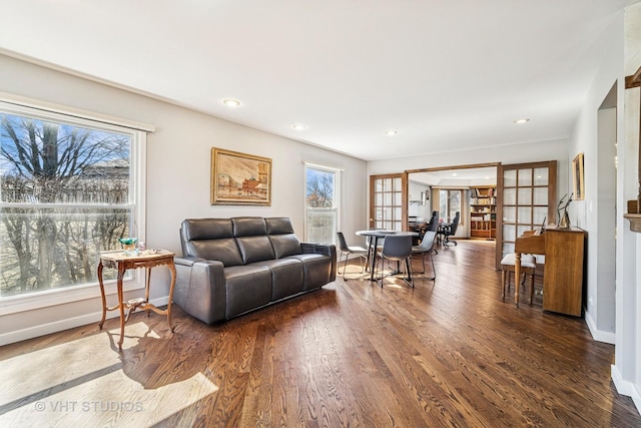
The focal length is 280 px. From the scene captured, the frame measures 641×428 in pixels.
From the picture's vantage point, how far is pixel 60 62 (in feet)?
7.73

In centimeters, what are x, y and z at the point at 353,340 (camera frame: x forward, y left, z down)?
(240, -28, 108)

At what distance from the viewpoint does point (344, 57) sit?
2252 mm

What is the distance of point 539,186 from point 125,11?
5.95 m

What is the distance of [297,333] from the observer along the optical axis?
2535 millimetres

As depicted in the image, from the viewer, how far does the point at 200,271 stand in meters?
2.67

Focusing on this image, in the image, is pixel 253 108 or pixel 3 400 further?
pixel 253 108

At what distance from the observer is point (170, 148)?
10.8 ft

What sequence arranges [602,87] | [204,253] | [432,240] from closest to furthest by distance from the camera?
1. [602,87]
2. [204,253]
3. [432,240]

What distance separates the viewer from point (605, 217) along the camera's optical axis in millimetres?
2348

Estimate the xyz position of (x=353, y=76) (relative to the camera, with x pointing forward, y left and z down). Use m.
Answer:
(2.57, -0.30, -1.26)

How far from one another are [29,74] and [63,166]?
78cm

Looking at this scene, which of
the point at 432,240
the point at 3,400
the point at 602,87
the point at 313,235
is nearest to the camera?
the point at 3,400

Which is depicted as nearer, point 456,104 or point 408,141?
point 456,104

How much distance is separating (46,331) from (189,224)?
4.90 ft

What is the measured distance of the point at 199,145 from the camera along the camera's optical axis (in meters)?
3.55

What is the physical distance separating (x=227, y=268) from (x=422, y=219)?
26.6 ft

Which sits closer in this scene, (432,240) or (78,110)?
(78,110)

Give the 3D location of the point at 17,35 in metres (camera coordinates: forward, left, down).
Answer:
(2.00, 2.16, -1.27)

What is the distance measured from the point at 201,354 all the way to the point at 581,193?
13.6 ft

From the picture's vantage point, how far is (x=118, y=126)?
2855 mm

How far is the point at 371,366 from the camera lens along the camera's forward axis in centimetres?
200

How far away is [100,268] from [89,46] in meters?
1.80
